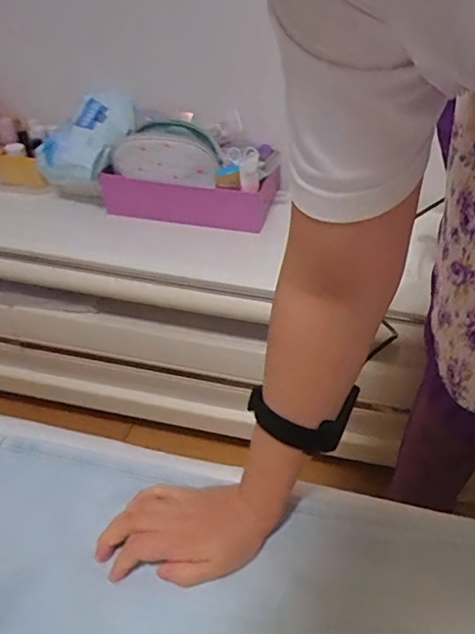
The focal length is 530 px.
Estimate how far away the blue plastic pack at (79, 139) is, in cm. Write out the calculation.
Endpoints: (117, 95), (52, 184)
Actual size ≈ 19.6 cm
Size in the image = √((117 − 52)² + (184 − 95)²) = 110 px
Depth = focal length × actual size ÷ size in the image = 530 × 19.6 ÷ 110 = 94.4 cm
